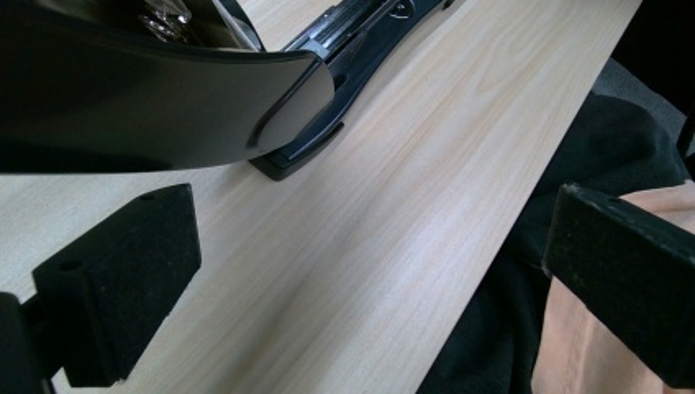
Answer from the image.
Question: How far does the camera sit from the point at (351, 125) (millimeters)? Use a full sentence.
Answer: From the viewpoint of this photo, the point at (351, 125) is 206 mm away.

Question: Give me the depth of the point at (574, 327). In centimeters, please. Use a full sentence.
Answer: Seen from the camera, the point at (574, 327) lies at a depth of 20.1 cm.

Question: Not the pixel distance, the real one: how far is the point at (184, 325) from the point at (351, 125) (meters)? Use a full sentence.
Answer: In the real scene, the point at (184, 325) and the point at (351, 125) are separated by 0.132 m, point to point.

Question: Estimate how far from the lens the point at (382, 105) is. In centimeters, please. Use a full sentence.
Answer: The point at (382, 105) lies at roughly 21.6 cm from the camera.

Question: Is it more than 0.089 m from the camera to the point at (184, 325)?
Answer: Yes.

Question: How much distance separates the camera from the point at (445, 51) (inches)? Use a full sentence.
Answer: Looking through the camera, the point at (445, 51) is about 9.6 in away.

